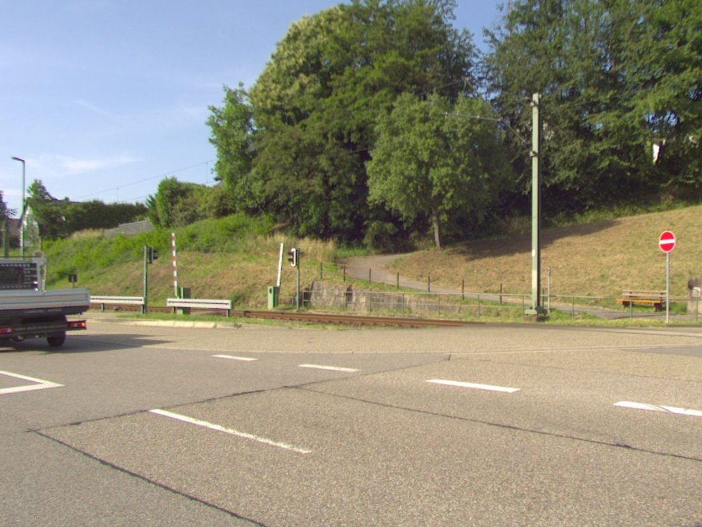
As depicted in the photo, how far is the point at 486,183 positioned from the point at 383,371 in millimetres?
27614

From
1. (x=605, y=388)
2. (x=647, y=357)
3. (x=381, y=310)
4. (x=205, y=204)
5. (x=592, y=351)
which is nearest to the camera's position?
(x=605, y=388)

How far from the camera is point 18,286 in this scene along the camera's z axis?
17.6m

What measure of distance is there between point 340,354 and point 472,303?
14.4 m

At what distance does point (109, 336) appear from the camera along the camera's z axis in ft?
68.6

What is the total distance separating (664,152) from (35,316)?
122 ft

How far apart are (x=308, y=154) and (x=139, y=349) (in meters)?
30.3

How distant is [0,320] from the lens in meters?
15.0

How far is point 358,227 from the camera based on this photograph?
4843cm

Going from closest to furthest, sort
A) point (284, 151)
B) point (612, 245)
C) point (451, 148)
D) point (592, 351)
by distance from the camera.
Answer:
point (592, 351) < point (612, 245) < point (451, 148) < point (284, 151)

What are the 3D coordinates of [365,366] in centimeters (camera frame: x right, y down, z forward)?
(27, 176, 1156)

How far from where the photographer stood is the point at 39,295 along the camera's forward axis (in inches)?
708

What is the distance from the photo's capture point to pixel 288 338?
17602mm

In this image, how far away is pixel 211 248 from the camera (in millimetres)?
50461

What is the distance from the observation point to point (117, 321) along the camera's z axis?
2614 cm

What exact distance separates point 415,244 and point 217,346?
1146 inches

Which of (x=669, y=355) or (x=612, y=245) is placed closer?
(x=669, y=355)

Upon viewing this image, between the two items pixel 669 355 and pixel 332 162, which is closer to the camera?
pixel 669 355

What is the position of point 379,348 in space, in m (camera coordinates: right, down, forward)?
(0.63, 1.80, 14.32)

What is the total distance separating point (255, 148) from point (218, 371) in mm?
34698

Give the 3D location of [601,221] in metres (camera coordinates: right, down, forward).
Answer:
(16.21, -2.65, 40.88)

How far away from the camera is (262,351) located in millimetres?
14618

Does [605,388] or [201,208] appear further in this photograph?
[201,208]
